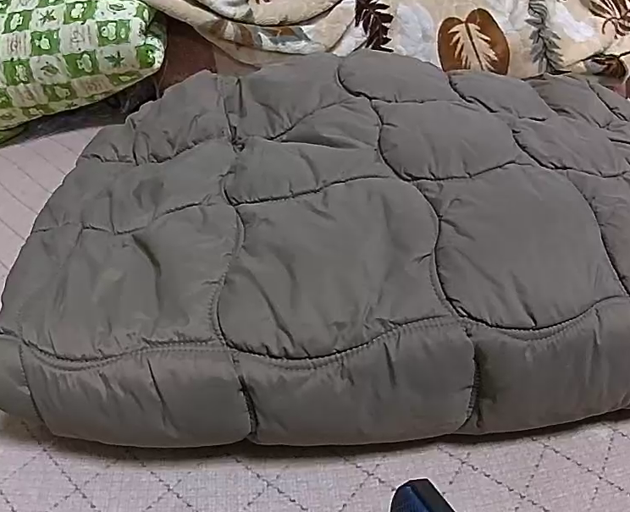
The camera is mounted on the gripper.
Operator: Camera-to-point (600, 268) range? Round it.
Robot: 23 centimeters
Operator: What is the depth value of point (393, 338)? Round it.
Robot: 21 centimeters
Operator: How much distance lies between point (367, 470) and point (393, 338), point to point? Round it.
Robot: 7 centimeters
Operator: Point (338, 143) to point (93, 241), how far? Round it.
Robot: 15 centimeters
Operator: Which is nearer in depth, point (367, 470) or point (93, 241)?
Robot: point (367, 470)
